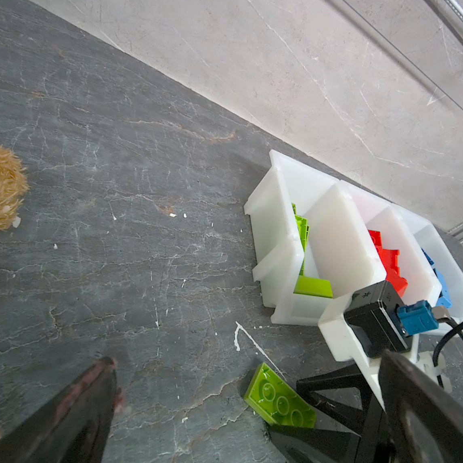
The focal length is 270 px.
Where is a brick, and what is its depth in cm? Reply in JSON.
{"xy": [280, 401], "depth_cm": 23.3}
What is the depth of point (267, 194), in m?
0.317
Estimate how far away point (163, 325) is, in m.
0.228
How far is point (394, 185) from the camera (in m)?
0.700
